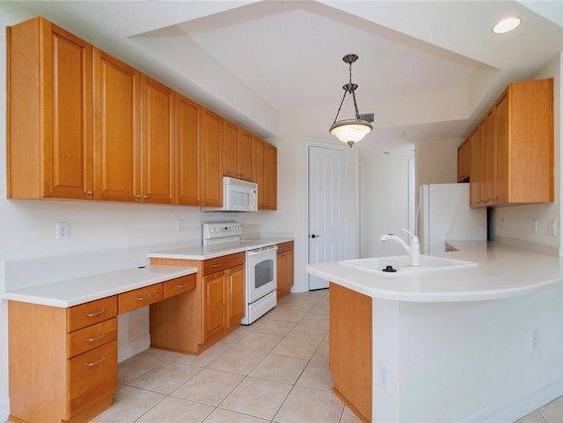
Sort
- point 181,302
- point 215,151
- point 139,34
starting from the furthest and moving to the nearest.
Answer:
point 215,151 > point 181,302 > point 139,34

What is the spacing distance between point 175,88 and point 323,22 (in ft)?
4.97

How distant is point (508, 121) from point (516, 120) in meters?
0.06

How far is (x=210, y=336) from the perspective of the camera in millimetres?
2616

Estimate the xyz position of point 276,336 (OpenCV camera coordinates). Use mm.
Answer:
(-50, 1239, 2901)

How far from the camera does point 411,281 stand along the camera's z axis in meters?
1.35

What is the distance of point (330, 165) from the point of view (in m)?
4.67

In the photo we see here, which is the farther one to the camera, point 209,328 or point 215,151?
point 215,151

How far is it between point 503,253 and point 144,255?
2997 mm

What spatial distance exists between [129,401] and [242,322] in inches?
55.4

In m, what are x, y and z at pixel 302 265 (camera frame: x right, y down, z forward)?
(0.33, 0.83, 4.44)

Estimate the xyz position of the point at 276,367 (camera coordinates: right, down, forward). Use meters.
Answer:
(-0.04, 1.23, 2.30)

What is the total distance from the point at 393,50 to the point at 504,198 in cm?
166

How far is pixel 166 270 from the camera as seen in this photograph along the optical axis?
7.82 feet

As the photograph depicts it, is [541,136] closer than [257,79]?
Yes

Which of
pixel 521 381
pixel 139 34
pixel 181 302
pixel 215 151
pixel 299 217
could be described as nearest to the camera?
pixel 521 381

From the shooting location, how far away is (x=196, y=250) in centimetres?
288

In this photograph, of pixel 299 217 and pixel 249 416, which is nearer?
pixel 249 416

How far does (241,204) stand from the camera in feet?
11.5

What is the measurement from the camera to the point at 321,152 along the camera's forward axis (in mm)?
4614

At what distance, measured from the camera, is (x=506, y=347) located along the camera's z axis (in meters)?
1.65

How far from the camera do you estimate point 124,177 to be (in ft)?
6.86

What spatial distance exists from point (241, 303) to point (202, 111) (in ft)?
6.56
